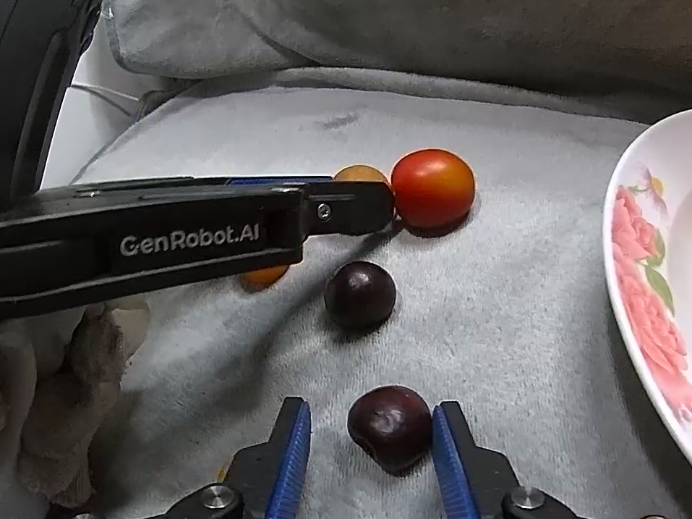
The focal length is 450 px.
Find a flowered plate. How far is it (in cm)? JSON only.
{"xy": [686, 289], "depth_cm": 11.4}
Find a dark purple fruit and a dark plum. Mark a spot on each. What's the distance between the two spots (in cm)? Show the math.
Dark purple fruit: at (389, 423), depth ≈ 11.6 cm
Dark plum: at (361, 292), depth ≈ 14.6 cm
Offset across the image ≈ 3.6 cm
Depth offset = 14.6 - 11.6 = 3.0 cm
Distance = √(offset across the image² + depth offset²) = √(3.6² + 3.0²) = 4.7 cm
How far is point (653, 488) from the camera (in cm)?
9.4
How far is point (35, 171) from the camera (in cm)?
8.1
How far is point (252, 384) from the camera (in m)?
0.15
